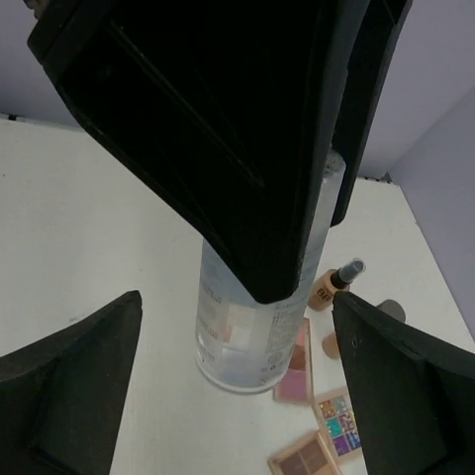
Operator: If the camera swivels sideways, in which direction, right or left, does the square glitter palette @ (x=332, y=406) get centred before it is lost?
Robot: Right.
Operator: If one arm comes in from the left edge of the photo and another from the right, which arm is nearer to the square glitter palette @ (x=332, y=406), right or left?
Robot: Right.
